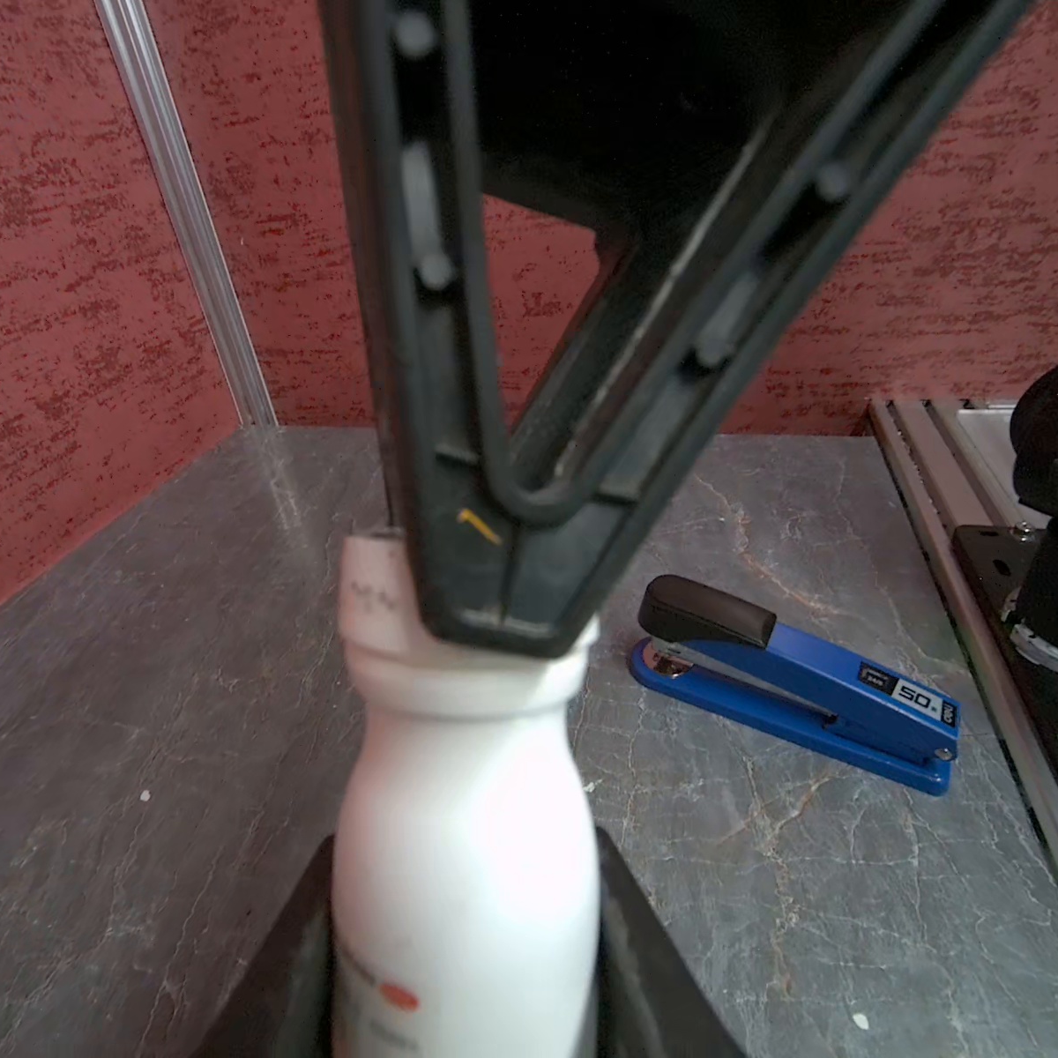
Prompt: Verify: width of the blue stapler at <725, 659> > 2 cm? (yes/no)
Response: Yes

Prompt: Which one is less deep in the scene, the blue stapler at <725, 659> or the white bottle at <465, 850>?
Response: The white bottle

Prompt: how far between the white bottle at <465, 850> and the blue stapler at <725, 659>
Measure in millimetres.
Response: 283 mm

